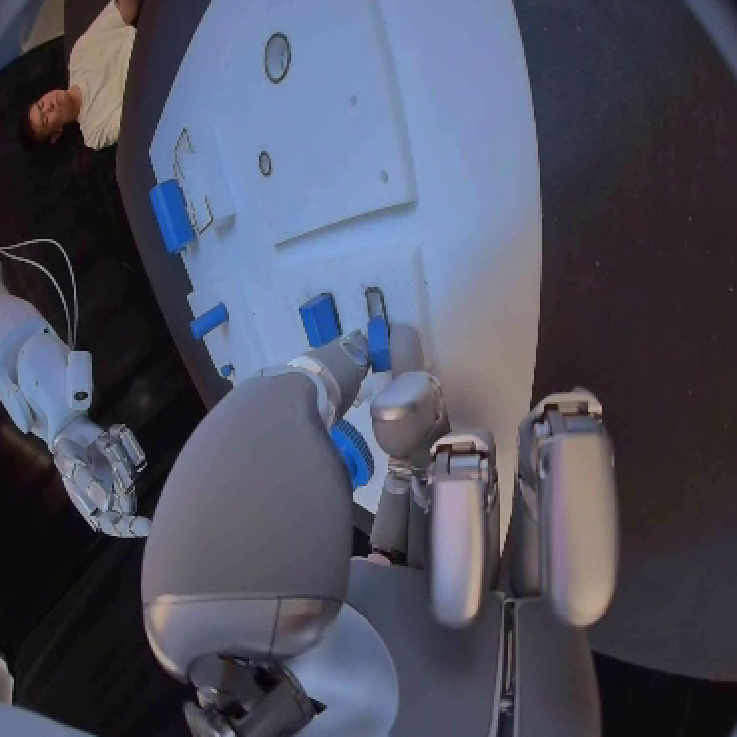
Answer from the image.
* **point (x=526, y=194)-the thicker blue block near (x=317, y=317) closer to camera:** point (x=526, y=194)
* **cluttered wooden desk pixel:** no cluttered wooden desk in view
